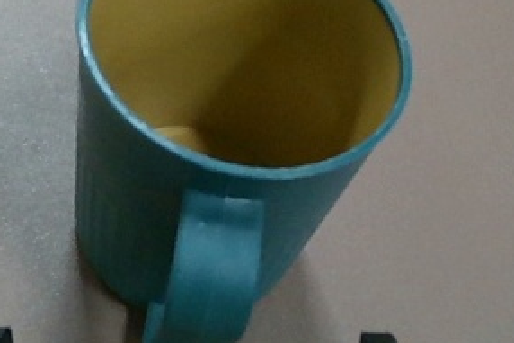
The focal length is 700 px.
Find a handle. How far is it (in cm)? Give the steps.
Pixel: (198, 322)
Endpoints: (167, 285), (250, 311)
Size in the image = sqrt((250 - 167)**2 + (311 - 285)**2) = 87 px
Real size ~ 1.8 cm
Distance = focal length * real size / size in the image = 700 * 1.8 / 87 = 14.5 cm
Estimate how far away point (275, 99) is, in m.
0.235
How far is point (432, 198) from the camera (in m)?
0.268
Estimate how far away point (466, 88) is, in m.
0.308
